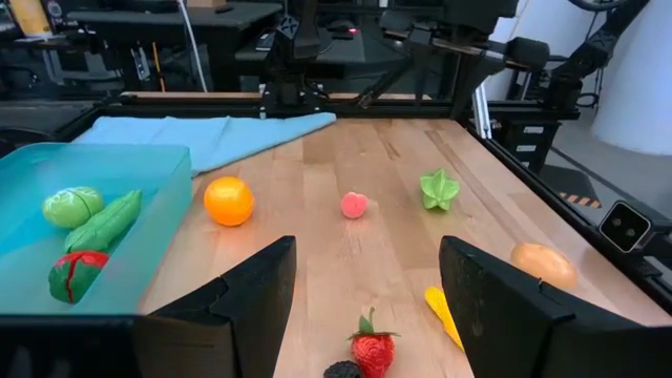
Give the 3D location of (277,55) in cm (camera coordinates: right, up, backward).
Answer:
(-11.4, 25.4, -62.7)

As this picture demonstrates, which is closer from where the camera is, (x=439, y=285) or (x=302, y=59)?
(x=439, y=285)

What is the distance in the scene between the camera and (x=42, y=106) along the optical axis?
280.8cm

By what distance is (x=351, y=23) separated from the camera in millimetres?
1418

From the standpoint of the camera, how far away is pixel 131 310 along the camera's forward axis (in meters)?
0.279

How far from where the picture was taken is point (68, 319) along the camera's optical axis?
0.036 metres

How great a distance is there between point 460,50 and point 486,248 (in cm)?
22.8

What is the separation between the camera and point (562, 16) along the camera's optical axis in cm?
297.3

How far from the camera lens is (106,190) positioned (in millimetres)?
429

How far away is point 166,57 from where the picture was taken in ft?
8.538

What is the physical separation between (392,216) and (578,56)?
0.617 metres

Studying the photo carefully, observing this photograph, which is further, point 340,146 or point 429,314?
point 340,146

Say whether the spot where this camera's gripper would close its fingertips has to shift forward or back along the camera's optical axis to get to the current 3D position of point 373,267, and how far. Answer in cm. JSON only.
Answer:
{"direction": "forward", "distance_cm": 23.6}

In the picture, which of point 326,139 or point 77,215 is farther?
point 326,139

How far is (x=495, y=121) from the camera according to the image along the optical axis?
757 mm

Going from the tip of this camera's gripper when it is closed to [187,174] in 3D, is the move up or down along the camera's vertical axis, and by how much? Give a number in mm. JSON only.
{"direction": "up", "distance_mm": 40}

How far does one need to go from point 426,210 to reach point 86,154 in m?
0.424

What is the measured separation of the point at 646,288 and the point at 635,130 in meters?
3.405

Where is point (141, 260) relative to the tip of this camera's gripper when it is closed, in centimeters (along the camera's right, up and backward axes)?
(-18.0, -4.0, -18.0)

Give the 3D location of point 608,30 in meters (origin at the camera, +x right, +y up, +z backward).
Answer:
(0.547, 0.328, -0.684)

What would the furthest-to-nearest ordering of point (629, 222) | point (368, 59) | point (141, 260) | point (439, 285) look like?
point (368, 59), point (629, 222), point (439, 285), point (141, 260)

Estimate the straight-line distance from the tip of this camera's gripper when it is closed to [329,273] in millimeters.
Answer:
235

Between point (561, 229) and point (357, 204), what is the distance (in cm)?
25.7

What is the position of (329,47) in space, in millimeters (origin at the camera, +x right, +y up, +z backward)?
(-31, 449, -1052)

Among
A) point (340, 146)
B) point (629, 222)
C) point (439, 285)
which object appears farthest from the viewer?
point (340, 146)

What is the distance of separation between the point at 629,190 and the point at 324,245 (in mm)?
2740

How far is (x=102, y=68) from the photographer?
8.092 feet
